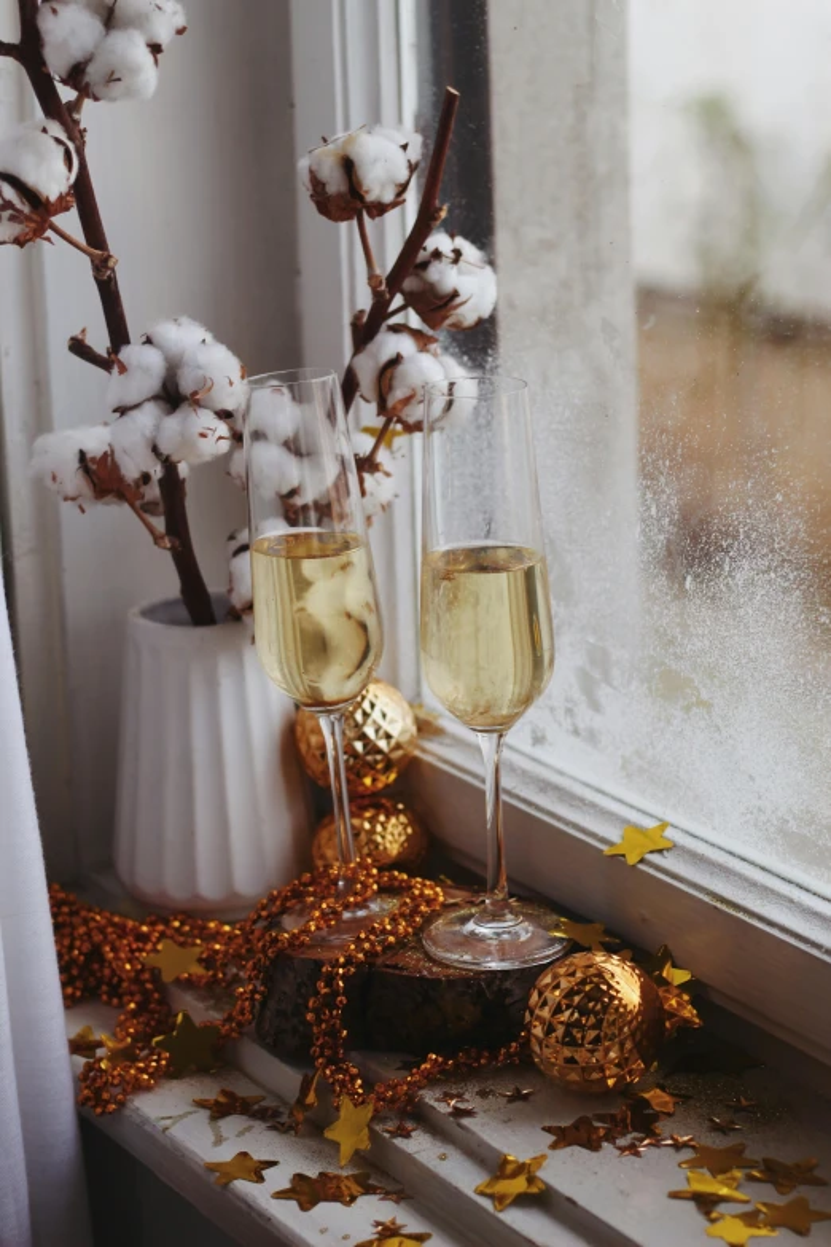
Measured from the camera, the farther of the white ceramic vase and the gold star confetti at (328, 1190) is the white ceramic vase.
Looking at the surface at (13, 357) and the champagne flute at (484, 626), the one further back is the surface at (13, 357).
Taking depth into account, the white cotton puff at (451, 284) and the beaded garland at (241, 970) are 0.301 m apart.
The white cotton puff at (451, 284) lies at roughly 0.857 m from the camera.
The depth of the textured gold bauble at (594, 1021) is 0.797 m.
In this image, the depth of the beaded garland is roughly 0.932 m.
